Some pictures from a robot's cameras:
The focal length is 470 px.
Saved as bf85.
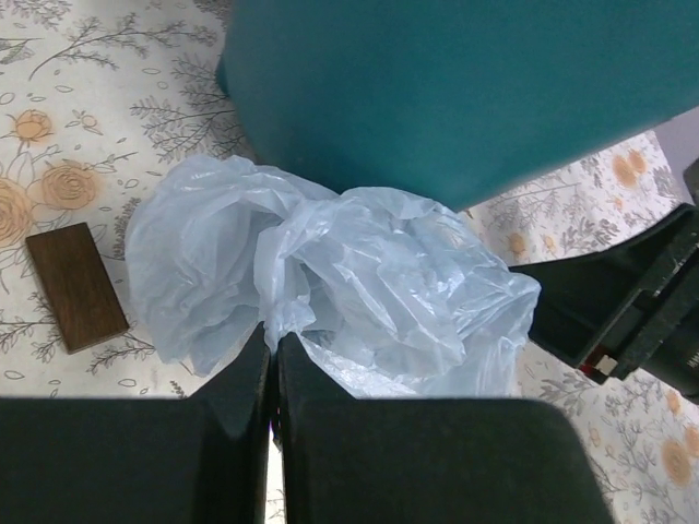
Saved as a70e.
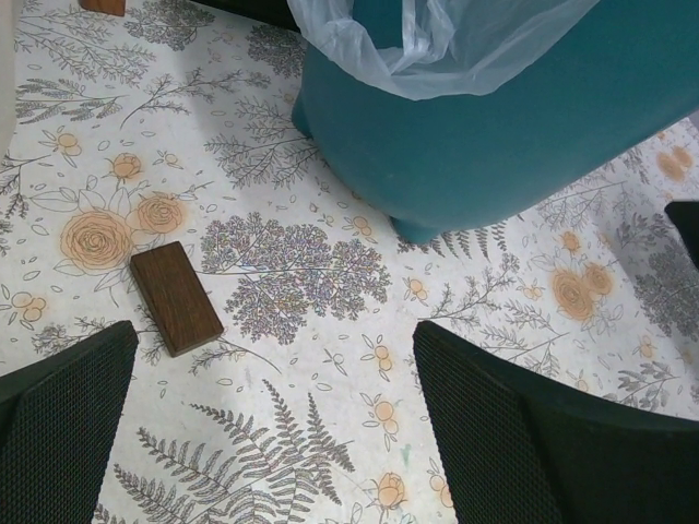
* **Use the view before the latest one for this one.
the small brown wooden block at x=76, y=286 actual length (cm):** 6
